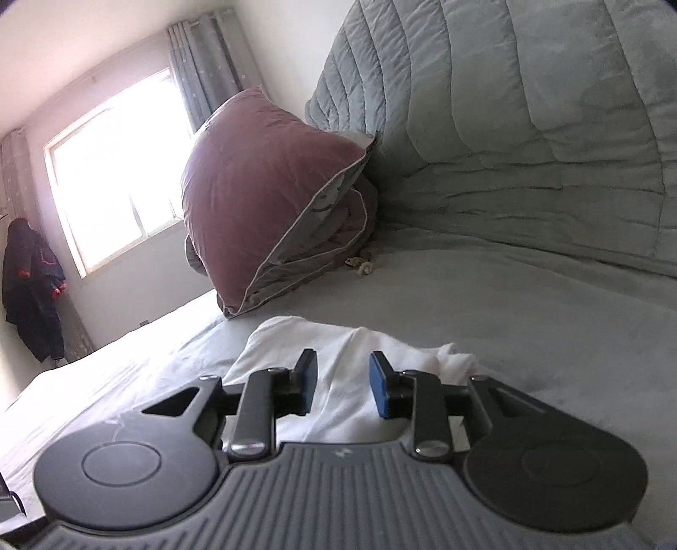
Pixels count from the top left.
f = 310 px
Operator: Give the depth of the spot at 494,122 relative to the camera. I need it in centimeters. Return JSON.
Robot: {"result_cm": 31.3}
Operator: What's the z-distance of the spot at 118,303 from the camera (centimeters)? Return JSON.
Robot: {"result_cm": 200.4}
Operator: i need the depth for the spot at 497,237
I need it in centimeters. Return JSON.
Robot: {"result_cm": 39.3}
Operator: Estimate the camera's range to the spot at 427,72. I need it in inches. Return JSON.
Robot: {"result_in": 16.4}
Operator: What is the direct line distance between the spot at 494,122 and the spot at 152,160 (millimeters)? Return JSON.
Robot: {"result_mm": 2520}
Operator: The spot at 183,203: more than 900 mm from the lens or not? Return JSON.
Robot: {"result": false}
